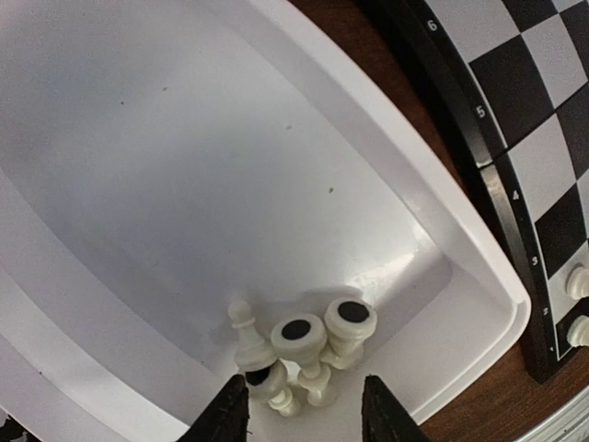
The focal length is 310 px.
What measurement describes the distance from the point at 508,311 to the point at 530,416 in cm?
17.4

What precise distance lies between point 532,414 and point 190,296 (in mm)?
246

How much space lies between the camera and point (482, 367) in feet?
0.27

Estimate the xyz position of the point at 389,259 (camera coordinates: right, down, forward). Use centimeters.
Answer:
(3.1, 1.0, 10.7)

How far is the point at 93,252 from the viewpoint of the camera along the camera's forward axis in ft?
0.32

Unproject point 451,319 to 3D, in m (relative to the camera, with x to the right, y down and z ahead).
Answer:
(0.055, 0.034, 0.103)

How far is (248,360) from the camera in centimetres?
10.0

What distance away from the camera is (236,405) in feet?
0.26

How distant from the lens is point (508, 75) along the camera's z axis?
0.08m

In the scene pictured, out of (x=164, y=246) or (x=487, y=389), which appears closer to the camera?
(x=164, y=246)

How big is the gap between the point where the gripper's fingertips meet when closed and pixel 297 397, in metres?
0.03

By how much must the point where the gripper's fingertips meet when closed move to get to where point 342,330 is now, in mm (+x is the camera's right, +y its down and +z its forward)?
(12, -20, 4)

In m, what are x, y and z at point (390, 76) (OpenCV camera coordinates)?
(0.030, -0.052, 0.095)

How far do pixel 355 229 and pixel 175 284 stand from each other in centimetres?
6.6

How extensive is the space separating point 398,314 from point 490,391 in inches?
3.86

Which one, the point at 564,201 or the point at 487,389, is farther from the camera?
the point at 487,389

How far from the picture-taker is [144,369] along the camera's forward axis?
88 mm

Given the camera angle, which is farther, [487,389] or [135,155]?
[487,389]

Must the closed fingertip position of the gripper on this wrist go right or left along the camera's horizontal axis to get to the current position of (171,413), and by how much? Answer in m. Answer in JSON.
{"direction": "left", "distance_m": 0.043}

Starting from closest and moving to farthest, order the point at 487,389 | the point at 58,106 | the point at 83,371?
1. the point at 58,106
2. the point at 83,371
3. the point at 487,389

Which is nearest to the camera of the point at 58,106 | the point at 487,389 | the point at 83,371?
the point at 58,106

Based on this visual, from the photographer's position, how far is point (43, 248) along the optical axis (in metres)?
0.08

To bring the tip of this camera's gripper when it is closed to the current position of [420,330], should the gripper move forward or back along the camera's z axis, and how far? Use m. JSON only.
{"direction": "forward", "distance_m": 0.017}

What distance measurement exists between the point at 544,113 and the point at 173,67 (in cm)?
13.2

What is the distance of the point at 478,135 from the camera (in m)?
0.09

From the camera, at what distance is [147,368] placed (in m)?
0.09

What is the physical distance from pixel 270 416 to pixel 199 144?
4.26 inches
